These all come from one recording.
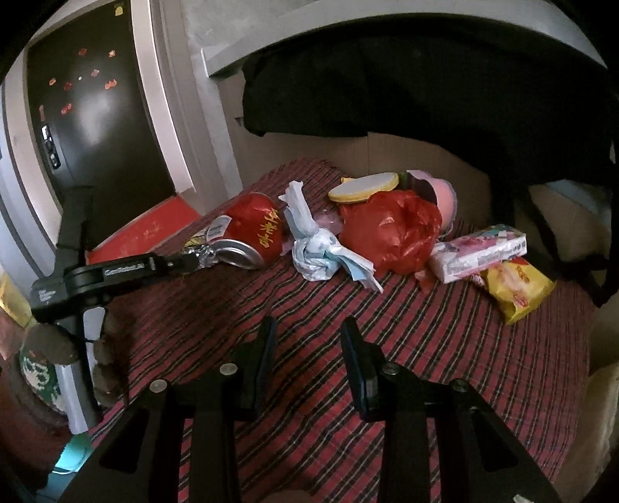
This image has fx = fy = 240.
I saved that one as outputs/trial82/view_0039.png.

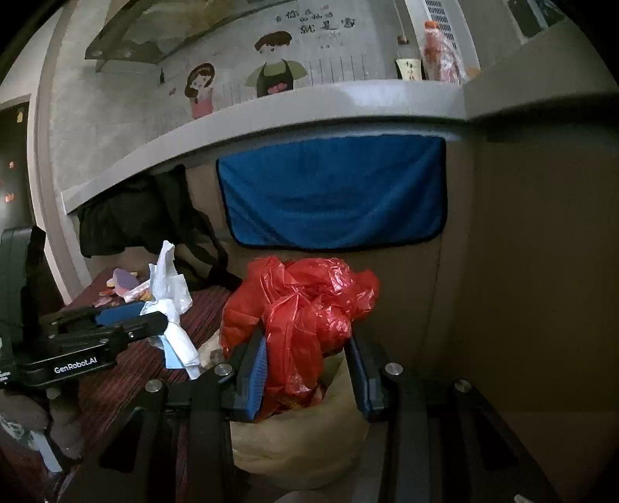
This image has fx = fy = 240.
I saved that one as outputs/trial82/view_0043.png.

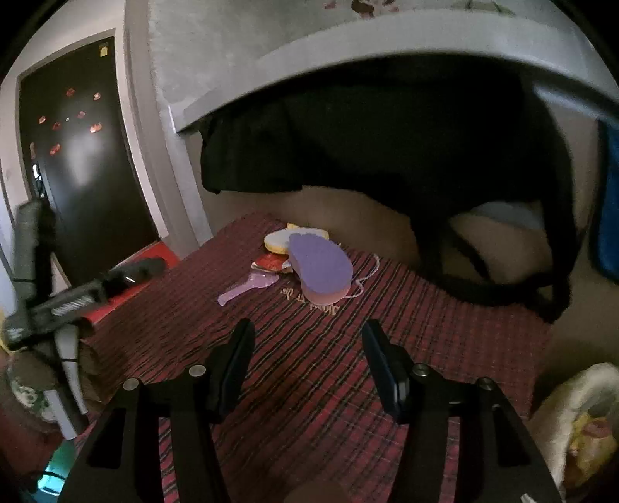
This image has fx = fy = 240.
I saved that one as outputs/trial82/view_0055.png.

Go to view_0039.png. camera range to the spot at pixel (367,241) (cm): 21.3
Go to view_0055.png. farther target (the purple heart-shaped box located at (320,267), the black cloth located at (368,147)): purple heart-shaped box
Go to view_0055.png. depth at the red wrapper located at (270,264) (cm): 36.0
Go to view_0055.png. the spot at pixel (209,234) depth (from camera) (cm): 81.7
